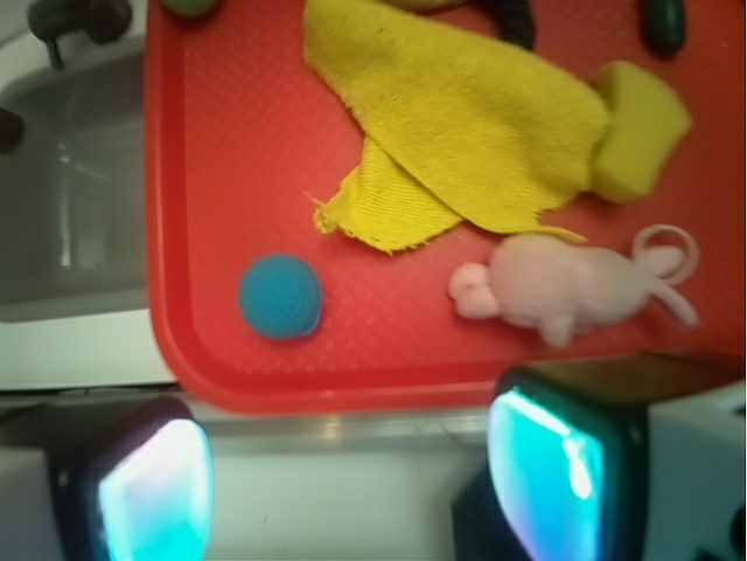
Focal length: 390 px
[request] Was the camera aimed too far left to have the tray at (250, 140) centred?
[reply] No
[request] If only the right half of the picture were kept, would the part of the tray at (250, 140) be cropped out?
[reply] Yes
